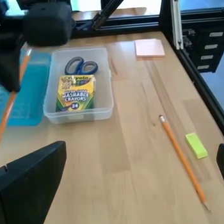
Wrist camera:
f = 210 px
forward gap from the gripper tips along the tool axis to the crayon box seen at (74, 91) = 30.8 cm
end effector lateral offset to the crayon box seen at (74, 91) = left by 10.8 cm
